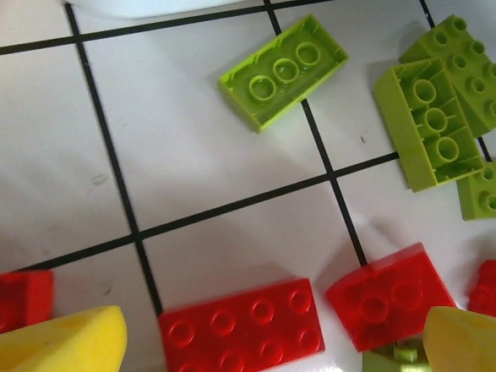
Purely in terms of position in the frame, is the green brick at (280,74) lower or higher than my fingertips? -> higher
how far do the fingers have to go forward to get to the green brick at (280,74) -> 109 millimeters
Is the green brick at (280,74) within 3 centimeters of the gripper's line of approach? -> no
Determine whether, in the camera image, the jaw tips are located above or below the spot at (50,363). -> above
